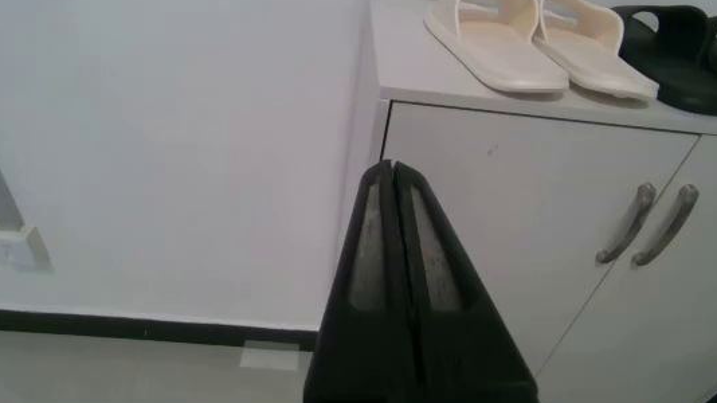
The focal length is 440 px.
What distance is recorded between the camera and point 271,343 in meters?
1.005

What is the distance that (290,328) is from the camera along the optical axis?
3.239 feet

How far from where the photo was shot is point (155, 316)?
0.951 m

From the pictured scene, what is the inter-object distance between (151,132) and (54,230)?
309mm

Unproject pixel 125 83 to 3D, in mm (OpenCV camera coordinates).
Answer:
(-349, -176, 638)

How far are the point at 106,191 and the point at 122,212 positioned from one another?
0.163ft

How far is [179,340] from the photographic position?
0.979m

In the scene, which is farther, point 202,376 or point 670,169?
point 202,376

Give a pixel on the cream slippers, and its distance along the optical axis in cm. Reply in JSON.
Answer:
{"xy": [540, 39], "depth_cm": 41.3}

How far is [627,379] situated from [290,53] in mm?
676

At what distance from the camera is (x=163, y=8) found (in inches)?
22.88

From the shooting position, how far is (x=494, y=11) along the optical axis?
43.0cm

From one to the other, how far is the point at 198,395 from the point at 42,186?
20.46 inches

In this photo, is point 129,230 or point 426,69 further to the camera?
point 129,230

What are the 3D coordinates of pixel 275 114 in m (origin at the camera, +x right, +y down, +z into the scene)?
(-0.130, -0.135, 0.673)

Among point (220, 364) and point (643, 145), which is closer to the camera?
point (643, 145)

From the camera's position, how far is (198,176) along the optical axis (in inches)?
28.96

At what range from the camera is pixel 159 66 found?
0.626 meters
